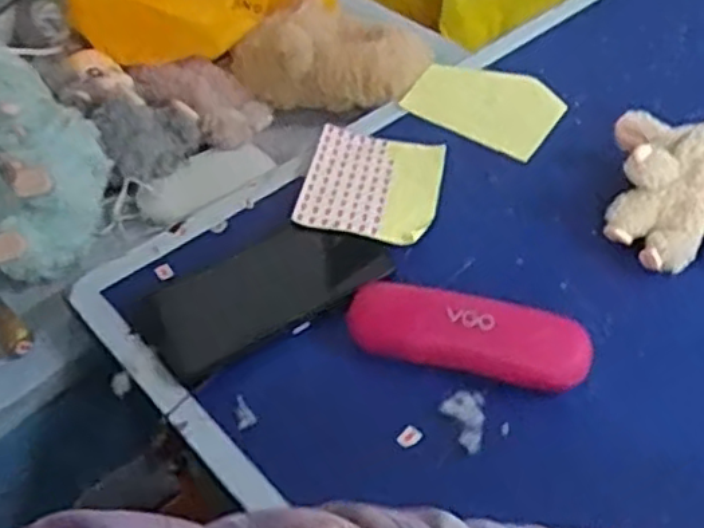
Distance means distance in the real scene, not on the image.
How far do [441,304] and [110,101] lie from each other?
303 mm

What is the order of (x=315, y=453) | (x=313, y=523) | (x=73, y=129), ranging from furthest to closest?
(x=73, y=129)
(x=315, y=453)
(x=313, y=523)

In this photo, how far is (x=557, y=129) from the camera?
0.692m

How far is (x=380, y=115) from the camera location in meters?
0.688

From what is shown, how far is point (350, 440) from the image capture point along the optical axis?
49.5 centimetres

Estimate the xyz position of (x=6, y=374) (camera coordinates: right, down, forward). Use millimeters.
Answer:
(-229, 73, 552)

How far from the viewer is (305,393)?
20.18 inches

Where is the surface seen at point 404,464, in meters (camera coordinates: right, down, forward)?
(0.031, 0.119, 0.493)

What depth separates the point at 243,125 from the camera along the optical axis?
695 mm

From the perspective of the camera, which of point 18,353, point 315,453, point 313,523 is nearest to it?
point 313,523

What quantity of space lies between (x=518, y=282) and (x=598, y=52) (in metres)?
0.288

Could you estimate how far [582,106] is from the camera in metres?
0.717

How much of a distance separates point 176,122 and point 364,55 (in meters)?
0.170

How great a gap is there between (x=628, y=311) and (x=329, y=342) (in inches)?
8.08

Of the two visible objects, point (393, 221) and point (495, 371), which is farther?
point (393, 221)

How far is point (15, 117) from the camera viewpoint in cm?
59.0

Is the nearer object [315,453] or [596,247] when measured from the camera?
[315,453]

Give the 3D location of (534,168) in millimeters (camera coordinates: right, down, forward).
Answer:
(146, -77, 662)

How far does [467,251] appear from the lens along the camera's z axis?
592 mm

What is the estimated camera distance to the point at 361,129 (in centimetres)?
67.7

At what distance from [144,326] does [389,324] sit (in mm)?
160

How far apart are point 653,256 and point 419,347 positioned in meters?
0.186
